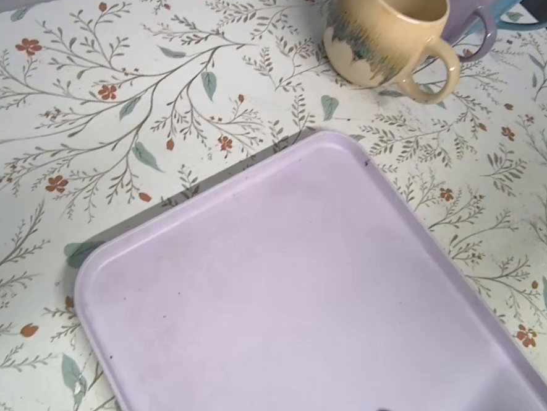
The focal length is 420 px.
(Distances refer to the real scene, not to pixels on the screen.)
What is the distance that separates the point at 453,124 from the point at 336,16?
0.170 metres

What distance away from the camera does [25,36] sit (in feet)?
1.080

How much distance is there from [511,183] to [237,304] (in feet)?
1.033

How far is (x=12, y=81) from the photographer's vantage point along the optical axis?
31.0 centimetres

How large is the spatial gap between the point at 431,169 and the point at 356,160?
0.083m

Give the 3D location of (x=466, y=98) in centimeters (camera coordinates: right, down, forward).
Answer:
(20.7, -10.9, 48.4)

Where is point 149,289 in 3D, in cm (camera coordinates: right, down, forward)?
(-8.6, 5.4, 27.9)

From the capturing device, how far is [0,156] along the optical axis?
0.925 feet

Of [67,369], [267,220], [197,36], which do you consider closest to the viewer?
[67,369]

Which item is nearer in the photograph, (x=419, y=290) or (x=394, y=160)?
(x=419, y=290)

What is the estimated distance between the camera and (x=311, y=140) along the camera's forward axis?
14.66 inches

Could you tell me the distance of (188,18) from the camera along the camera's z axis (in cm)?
40.0

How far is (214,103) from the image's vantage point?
368 mm

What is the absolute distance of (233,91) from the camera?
38.1 centimetres

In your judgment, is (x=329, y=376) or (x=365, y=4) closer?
(x=329, y=376)

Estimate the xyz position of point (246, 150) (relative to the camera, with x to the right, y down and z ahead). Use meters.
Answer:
(-0.025, -0.044, 0.359)

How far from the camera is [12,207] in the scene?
0.889 feet

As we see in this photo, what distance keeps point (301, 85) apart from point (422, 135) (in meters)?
0.130

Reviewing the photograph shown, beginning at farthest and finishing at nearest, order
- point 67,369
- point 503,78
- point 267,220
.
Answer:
1. point 503,78
2. point 267,220
3. point 67,369

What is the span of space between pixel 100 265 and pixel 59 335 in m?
0.048

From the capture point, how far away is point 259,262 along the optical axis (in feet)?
1.036

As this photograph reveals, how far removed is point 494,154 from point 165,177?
34.0cm
